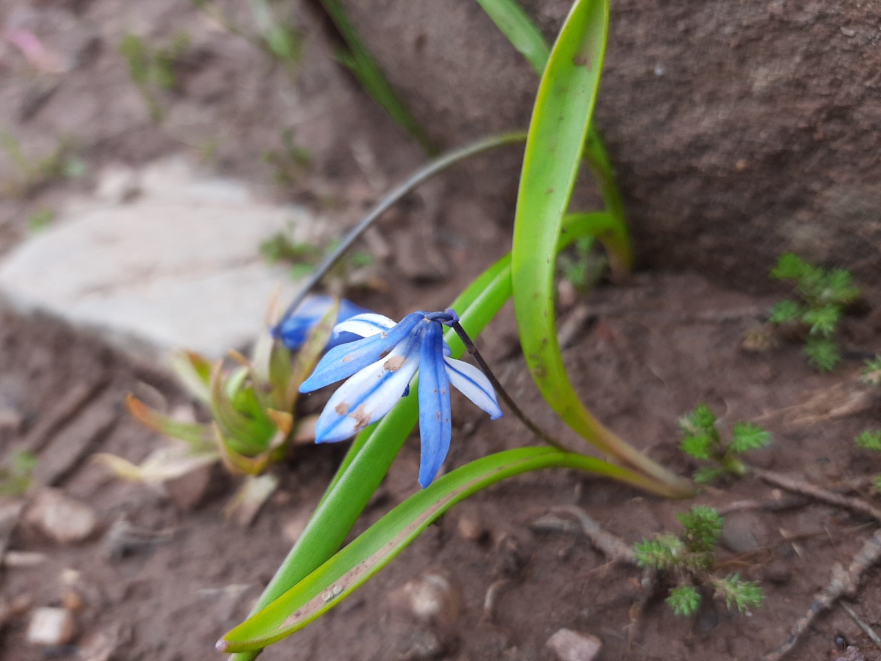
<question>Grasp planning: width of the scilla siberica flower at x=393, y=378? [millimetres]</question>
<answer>16 mm</answer>
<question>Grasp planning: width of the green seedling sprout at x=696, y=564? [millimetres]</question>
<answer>12 mm</answer>
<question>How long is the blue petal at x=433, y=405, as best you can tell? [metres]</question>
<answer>0.015 m</answer>
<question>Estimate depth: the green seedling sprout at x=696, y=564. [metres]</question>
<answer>0.095 m</answer>
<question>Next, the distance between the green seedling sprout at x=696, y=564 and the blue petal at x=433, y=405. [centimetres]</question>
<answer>3.5 cm</answer>
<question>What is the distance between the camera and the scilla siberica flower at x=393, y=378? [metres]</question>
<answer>0.083 m</answer>
